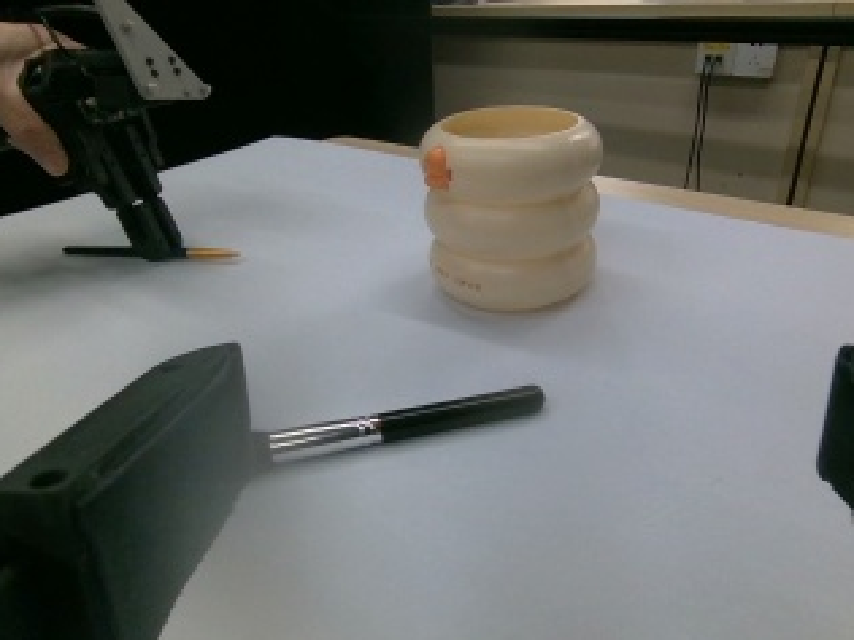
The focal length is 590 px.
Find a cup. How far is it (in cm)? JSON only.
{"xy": [512, 155], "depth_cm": 29.3}
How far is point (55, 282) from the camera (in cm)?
40.9
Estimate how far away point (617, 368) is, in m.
0.293
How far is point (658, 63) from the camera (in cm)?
142.7
